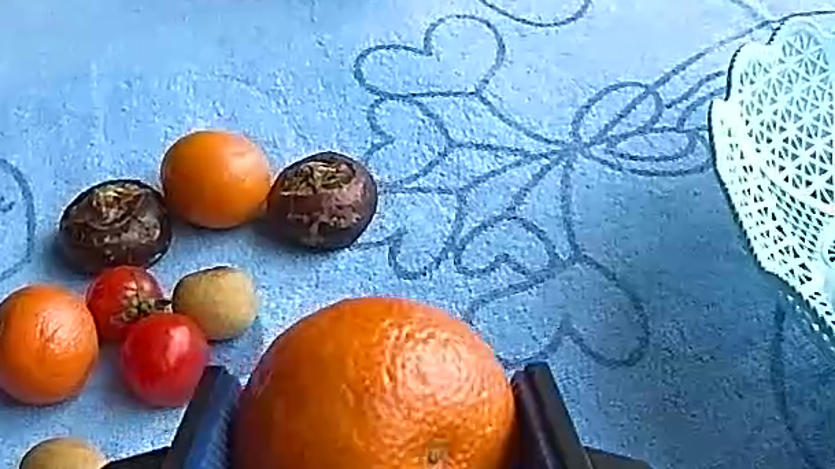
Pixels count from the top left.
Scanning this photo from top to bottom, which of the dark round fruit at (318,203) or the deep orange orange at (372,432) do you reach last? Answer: the deep orange orange
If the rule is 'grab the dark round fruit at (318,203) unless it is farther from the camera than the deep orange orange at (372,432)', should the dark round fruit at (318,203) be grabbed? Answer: no
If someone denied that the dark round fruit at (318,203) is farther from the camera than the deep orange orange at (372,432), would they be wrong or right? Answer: wrong
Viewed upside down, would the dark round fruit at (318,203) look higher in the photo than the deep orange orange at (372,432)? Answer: no
